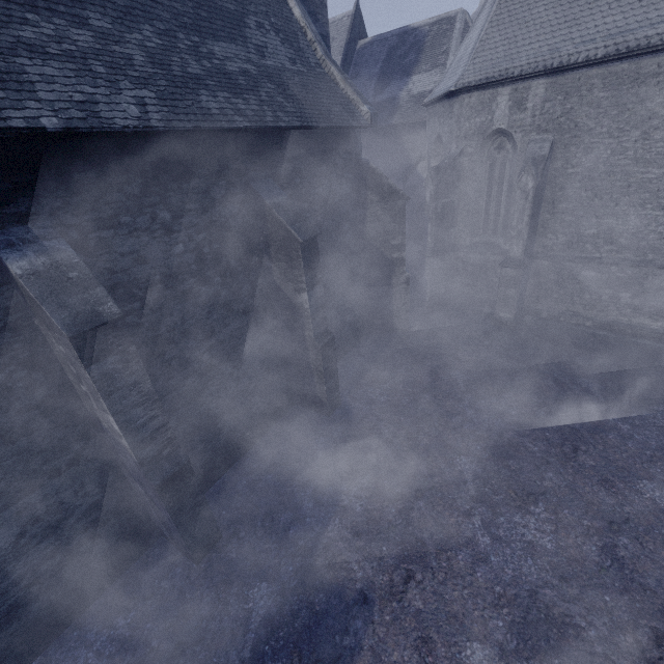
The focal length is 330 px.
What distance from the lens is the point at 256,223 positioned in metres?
7.25

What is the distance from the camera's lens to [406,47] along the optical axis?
1767 centimetres

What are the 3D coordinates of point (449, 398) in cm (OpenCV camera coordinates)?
(325, 185, 916)

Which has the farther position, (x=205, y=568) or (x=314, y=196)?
(x=314, y=196)

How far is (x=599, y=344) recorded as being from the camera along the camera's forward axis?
34.7 feet

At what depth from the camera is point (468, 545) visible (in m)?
5.84

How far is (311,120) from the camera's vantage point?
750 cm

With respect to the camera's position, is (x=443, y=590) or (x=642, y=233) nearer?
(x=443, y=590)

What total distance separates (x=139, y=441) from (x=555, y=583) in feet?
22.1

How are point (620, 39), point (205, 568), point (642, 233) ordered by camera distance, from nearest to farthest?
point (205, 568), point (620, 39), point (642, 233)

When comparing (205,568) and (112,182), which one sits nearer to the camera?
(112,182)

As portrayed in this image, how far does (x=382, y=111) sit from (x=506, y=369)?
590 inches

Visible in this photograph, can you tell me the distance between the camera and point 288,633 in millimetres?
5035

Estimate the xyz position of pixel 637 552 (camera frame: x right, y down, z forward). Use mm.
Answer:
(5019, 3621, 5453)

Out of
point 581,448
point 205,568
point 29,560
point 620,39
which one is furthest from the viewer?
point 620,39

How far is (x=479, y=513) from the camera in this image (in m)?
6.31

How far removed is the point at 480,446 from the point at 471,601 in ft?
10.5

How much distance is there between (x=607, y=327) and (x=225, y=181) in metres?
12.3

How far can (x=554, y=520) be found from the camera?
6043 millimetres

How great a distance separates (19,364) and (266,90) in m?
6.64

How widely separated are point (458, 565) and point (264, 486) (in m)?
4.08

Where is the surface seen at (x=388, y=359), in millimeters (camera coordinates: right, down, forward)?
(1907, 927, 11195)

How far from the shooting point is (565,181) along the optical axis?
1028cm
